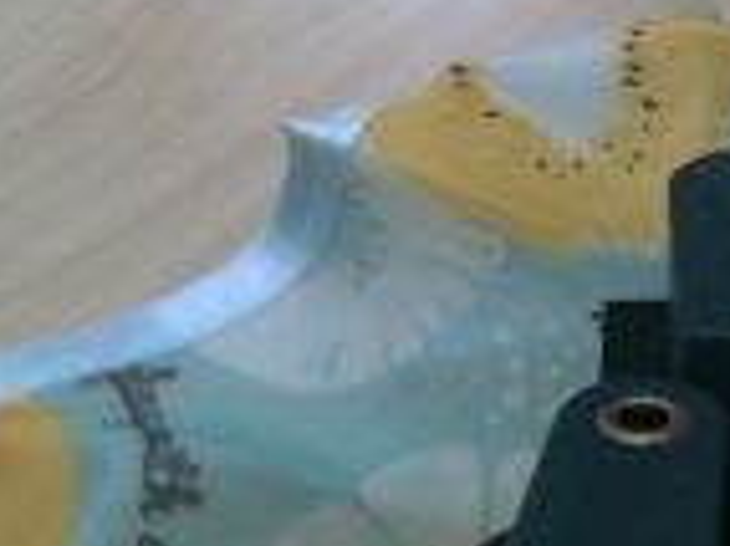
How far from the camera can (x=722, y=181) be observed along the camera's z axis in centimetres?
10.4

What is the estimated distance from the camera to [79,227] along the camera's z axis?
13.14 inches

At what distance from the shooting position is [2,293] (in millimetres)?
328

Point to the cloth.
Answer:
(467, 334)

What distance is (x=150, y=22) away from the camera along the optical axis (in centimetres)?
37.5

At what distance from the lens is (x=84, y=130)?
35.5cm

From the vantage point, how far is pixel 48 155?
35.4cm

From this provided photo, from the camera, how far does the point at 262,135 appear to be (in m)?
0.334

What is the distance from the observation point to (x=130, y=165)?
0.342 meters
